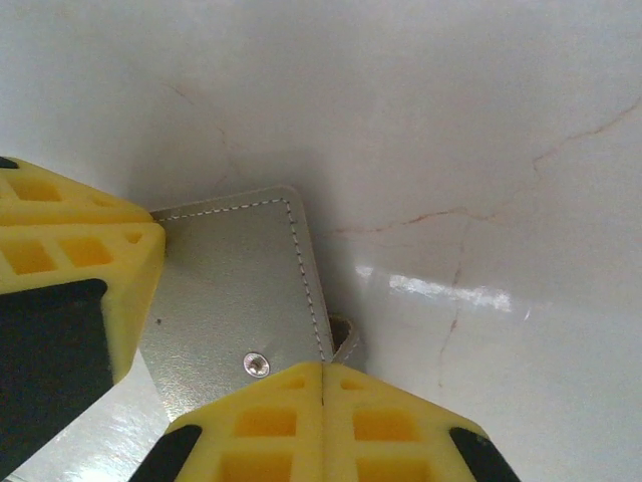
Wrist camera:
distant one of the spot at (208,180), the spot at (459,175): the spot at (208,180)
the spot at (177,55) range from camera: 11.4 centimeters
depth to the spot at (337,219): 11.6 centimeters
